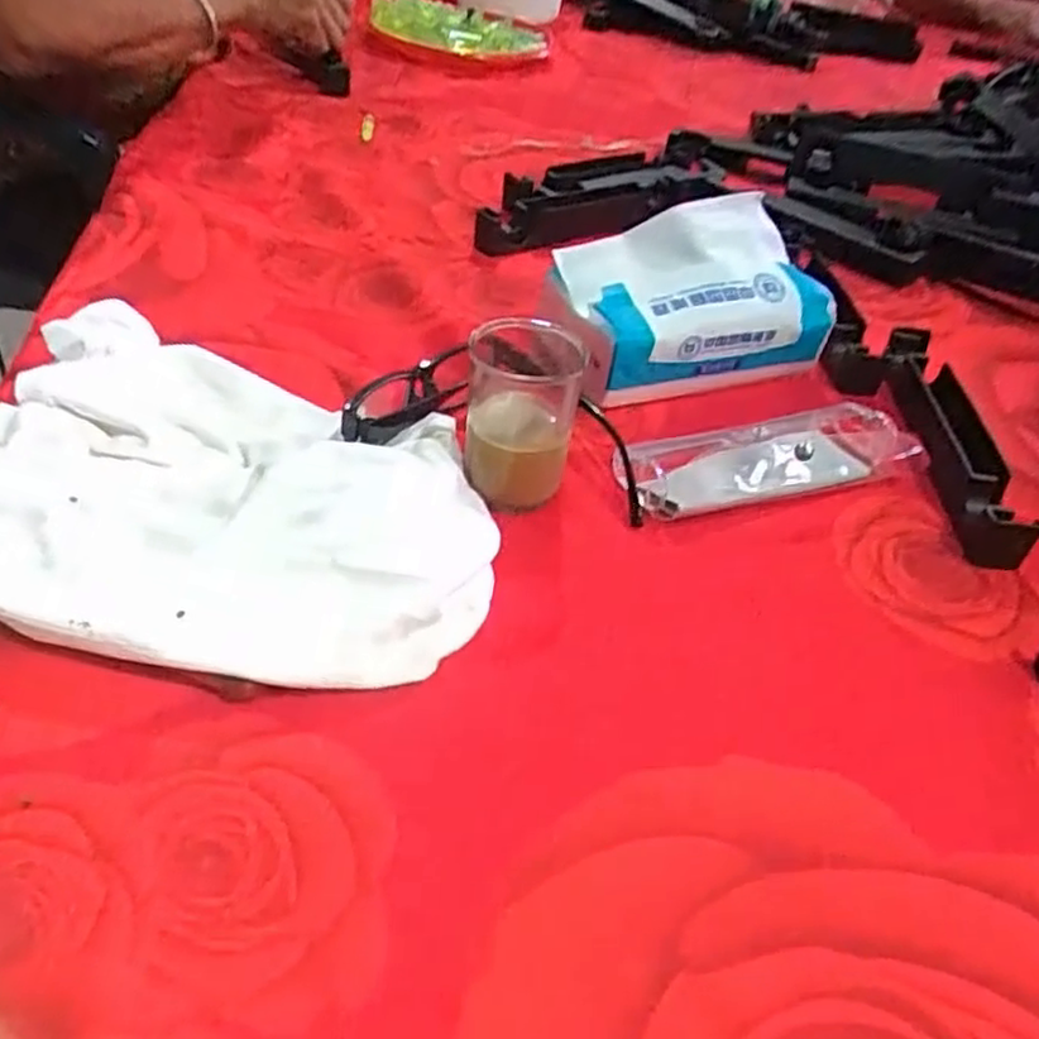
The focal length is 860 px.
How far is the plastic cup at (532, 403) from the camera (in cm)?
41.0
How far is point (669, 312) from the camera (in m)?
0.470
